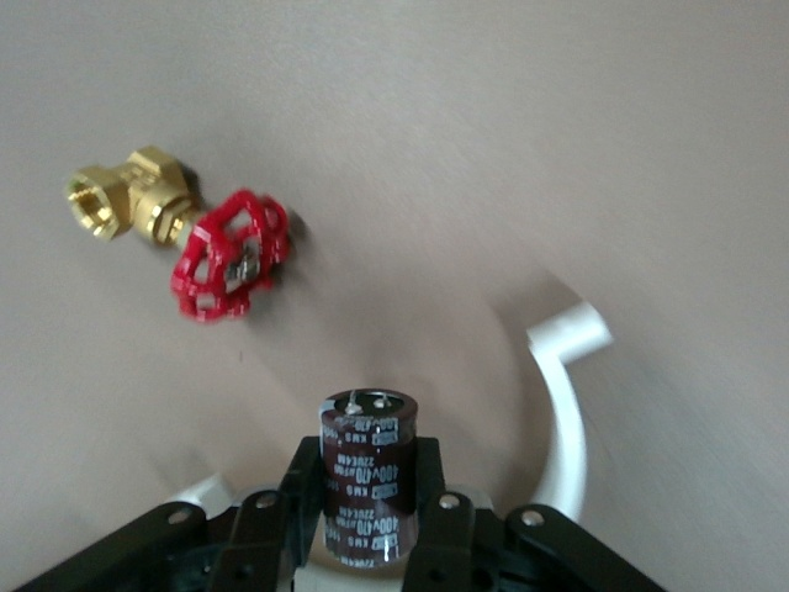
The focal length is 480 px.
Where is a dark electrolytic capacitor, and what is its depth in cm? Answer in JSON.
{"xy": [367, 424], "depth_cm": 13.6}
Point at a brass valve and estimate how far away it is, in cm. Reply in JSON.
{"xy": [143, 194], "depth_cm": 17.0}
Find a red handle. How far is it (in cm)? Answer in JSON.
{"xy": [212, 283], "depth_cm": 15.8}
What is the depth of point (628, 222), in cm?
17.4
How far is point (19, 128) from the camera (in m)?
0.21
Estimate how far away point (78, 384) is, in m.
0.22
